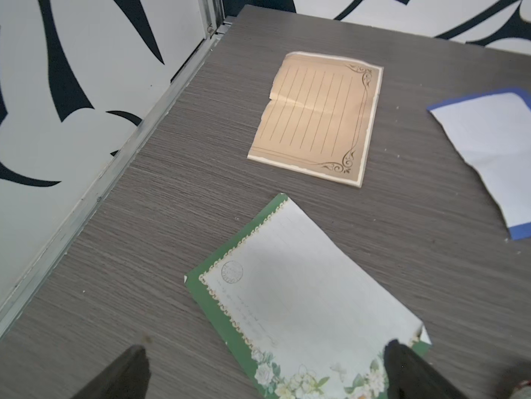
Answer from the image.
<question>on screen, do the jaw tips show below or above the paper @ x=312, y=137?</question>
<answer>below</answer>
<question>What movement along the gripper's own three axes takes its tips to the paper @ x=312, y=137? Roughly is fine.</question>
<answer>0.06 m right, then 0.03 m up, then 0.24 m forward</answer>
